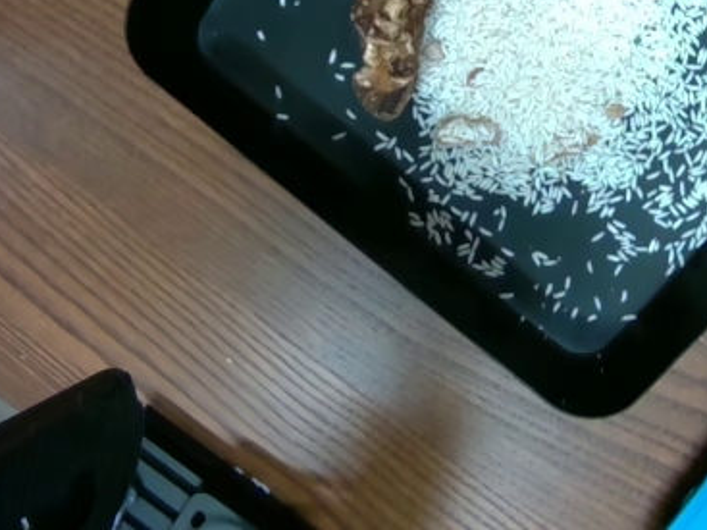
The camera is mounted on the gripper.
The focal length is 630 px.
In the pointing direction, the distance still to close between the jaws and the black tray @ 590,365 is 153 millimetres.
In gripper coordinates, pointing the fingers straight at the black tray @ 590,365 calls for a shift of 69 millimetres right and 130 millimetres down.
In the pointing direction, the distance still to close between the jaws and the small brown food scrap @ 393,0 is 191 millimetres.
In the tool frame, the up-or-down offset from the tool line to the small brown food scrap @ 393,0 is 27 millimetres up.
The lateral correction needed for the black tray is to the right.
